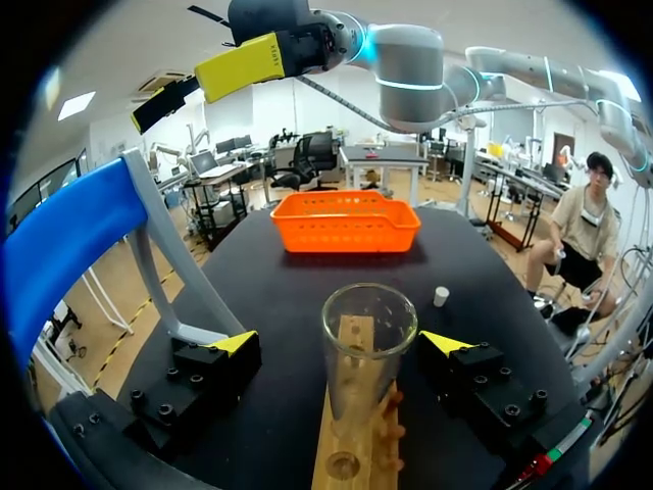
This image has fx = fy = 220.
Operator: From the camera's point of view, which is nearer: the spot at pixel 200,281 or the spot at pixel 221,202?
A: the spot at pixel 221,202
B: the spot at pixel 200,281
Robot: B: the spot at pixel 200,281
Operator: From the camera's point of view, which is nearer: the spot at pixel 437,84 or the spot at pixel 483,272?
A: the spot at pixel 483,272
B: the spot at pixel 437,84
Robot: B: the spot at pixel 437,84
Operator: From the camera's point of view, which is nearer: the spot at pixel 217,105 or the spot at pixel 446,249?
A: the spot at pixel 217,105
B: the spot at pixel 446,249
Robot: B: the spot at pixel 446,249
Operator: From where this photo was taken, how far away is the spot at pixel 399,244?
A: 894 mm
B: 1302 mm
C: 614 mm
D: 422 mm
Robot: D: 422 mm
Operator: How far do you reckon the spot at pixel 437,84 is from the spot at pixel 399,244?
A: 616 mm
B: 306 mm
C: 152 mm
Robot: B: 306 mm
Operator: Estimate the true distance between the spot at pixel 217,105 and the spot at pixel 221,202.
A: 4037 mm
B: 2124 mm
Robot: A: 4037 mm
